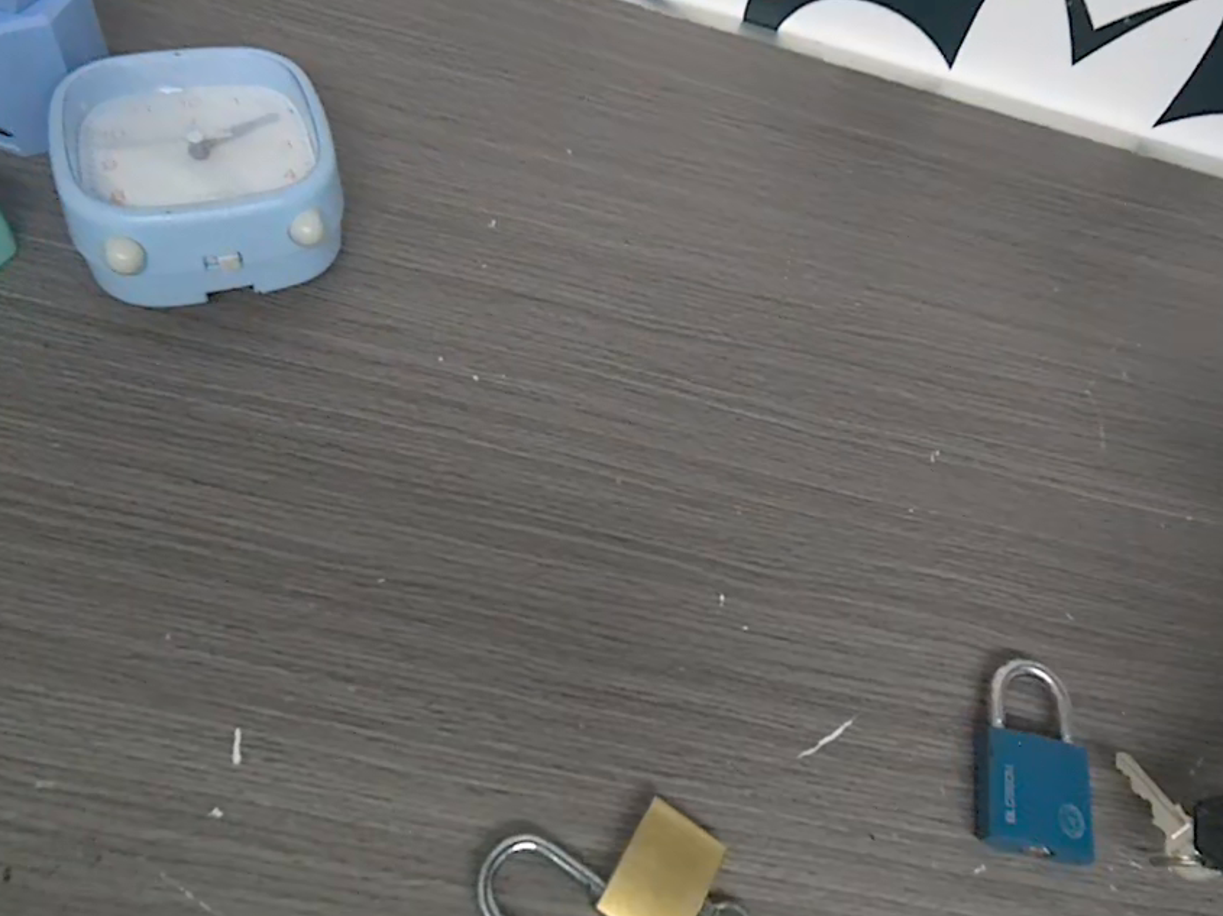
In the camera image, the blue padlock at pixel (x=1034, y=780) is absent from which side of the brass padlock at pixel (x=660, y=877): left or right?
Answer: left
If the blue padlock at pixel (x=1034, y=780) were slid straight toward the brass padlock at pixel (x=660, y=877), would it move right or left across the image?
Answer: left
